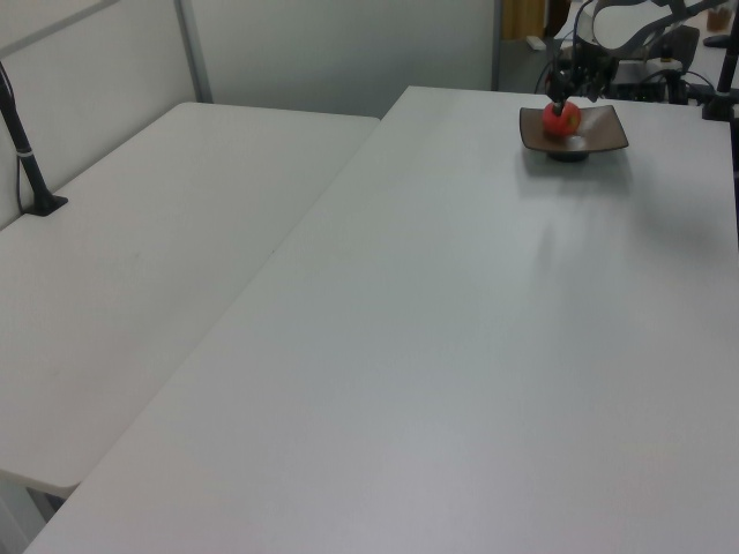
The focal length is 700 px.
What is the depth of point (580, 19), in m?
1.249
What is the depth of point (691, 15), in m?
1.014
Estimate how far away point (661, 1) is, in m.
1.031
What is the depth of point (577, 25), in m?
1.262
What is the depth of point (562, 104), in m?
1.371
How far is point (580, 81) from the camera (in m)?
1.336
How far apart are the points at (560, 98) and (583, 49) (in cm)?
10.9
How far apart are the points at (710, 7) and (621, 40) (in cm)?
13.9
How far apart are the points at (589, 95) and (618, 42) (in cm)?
33.1
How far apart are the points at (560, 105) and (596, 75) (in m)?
0.084
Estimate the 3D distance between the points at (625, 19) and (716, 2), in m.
0.134
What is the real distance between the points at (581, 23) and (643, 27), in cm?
19.8
